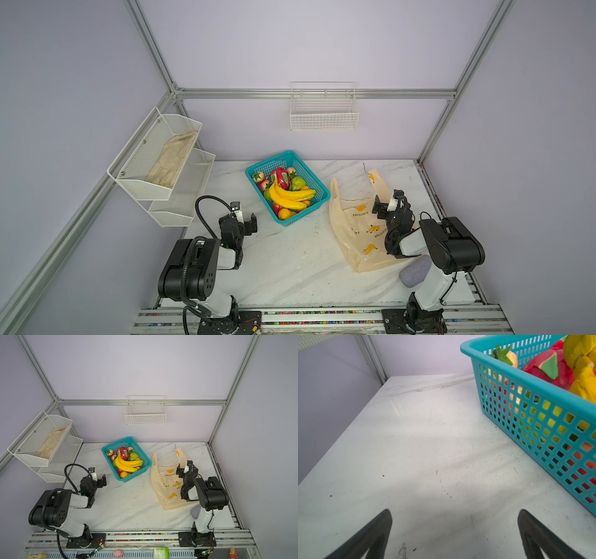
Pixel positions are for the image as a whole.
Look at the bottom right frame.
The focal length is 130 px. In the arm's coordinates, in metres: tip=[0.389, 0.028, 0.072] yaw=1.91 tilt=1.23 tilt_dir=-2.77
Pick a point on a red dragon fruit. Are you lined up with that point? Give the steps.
Red dragon fruit: pixel (551, 370)
Where the gripper would land, going straight down: (459, 534)
Offset right in the image ≈ 0.141 m
Offset up in the image ≈ 0.163 m
Image right, in the arm's axes = (cos(yaw), sin(yaw)) = (cos(1.91), sin(1.91)) = (-0.333, 0.943)
Image up, in the arm's axes = (-sin(yaw), cos(yaw)) = (-0.943, -0.333)
Move = offset right * image right + offset up * image up = 0.141 * (-0.333, 0.943) + 0.163 * (-0.943, -0.333) = (-0.201, 0.079) m
Target = tip + move = (0.389, 0.028) + (-0.201, 0.079) = (0.188, 0.107) m
Distance to move = sqrt((-0.201)^2 + 0.079^2) = 0.216 m
Lined up (within 0.02 m)? 0.216 >= 0.02, so no
